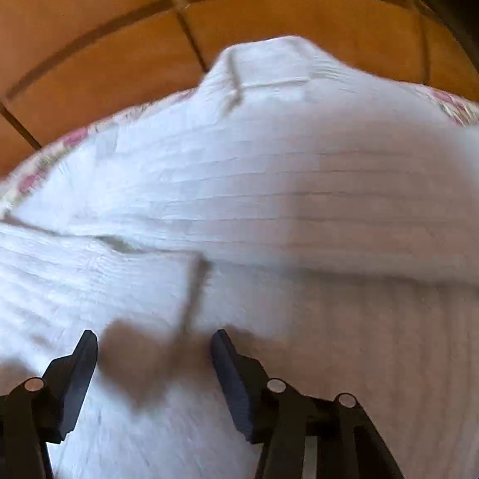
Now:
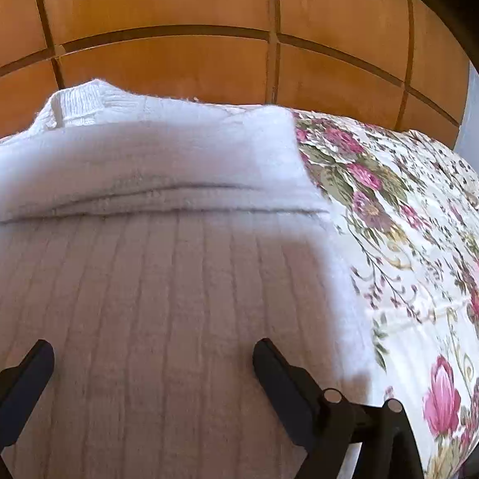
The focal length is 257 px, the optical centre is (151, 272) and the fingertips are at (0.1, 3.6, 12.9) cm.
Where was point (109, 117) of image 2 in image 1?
[331, 94]
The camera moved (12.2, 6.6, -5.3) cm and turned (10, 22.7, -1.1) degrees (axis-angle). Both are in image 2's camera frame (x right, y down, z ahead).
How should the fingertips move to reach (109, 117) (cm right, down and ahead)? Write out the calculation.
In image 1: (331, 94)
Lens distortion: too large to triangulate
Depth ~ 25.8 cm
Right of the camera ~ -5.0 cm
Down from the camera ~ -18.1 cm
Offset = (right, down, depth) - fingertips = (-5.0, -18.1, 25.8) - (0.1, 3.6, 12.9) = (-5.1, -21.7, 12.9) cm
Between the fingers? no
